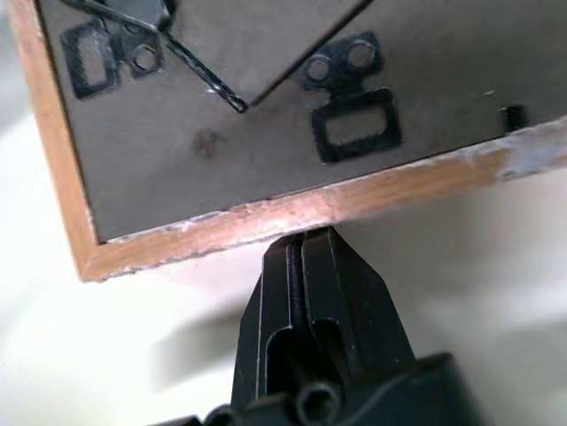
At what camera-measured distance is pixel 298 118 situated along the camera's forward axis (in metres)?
0.084

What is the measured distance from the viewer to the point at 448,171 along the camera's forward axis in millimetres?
75

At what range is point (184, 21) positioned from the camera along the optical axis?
0.295 ft

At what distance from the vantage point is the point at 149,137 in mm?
92

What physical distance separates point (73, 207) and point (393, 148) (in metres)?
0.085

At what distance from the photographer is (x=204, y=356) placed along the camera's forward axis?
12.1cm

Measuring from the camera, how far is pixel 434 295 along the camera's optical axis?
0.340 ft

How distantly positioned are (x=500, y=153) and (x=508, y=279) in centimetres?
5.2

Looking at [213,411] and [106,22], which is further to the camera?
[106,22]

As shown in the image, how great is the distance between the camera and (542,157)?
71mm

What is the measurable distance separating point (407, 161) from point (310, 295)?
37 millimetres

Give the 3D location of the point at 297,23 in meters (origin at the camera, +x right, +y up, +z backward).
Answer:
(0.004, 0.046, -0.084)

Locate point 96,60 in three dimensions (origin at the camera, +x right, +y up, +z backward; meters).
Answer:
(-0.050, 0.042, -0.095)

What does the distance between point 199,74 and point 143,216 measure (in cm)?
3.9

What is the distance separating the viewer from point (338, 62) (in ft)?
0.268

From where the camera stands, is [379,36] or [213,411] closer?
[213,411]

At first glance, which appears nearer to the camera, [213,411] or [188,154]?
[213,411]

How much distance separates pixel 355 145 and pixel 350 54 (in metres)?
0.021

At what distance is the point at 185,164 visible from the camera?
3.54 inches

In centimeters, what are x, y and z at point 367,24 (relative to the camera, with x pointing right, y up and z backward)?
(2.1, 4.4, -8.0)

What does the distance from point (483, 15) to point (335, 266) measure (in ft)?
0.206
